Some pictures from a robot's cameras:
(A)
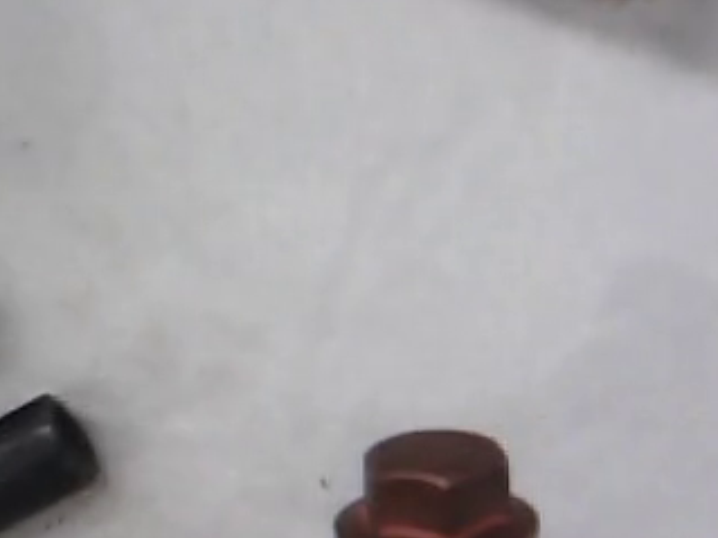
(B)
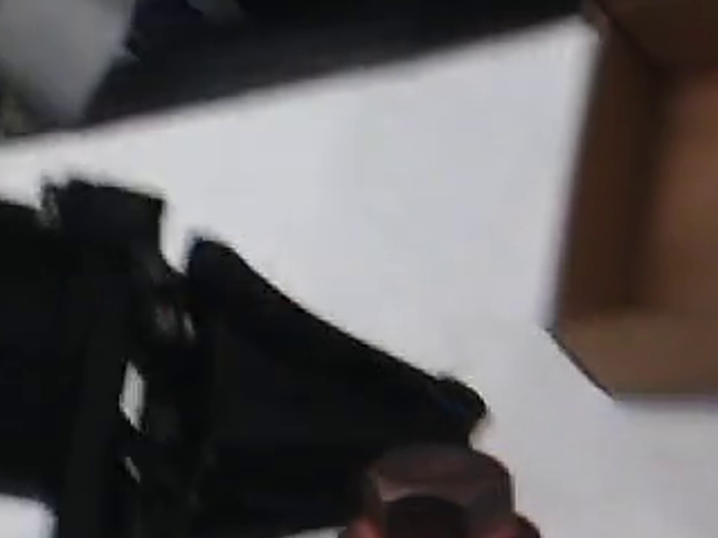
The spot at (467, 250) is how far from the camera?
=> 20.2 in
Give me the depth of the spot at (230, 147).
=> 27.0 in
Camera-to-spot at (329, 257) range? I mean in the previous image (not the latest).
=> 6.5 in
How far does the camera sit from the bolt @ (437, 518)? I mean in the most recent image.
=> 3.9 in
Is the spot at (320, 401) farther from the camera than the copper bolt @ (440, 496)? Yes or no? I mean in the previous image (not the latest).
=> Yes
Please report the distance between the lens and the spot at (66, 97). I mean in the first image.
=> 6.5 in
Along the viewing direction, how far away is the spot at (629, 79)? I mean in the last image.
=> 18.0 in
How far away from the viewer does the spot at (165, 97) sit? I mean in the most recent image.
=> 30.7 in
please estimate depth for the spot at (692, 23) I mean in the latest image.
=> 17.6 in
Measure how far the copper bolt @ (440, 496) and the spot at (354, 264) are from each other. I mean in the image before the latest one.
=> 2.8 in
